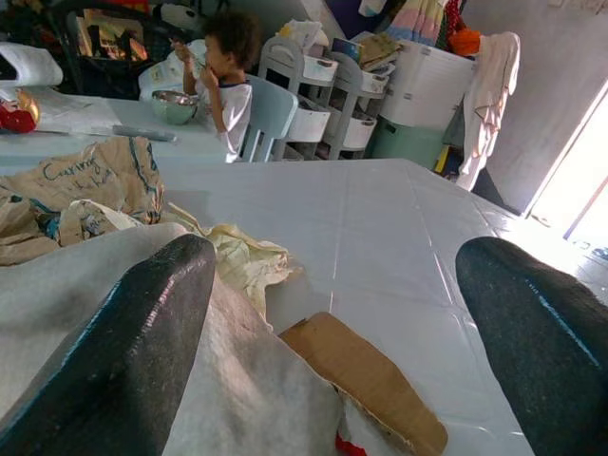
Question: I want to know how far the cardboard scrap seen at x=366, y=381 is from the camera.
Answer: 21.3 cm.

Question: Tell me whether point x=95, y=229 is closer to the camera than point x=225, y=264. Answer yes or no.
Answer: Yes.

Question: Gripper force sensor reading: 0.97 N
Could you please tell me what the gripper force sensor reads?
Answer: The gripper force sensor reads 0.97 N.

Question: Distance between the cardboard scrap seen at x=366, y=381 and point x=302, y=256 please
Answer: 14.2 cm.

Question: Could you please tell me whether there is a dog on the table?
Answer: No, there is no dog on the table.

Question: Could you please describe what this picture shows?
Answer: Two dark gripper fingers reach over a pale table holding a grey cloth, crumpled paper and a piece of cardboard, while a curly-haired child sits on a chair in the background near some cluttered storage units.

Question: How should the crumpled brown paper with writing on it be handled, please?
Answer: Please grip it gently and lift it slowly, as the paper could tear if it is pulled hard.

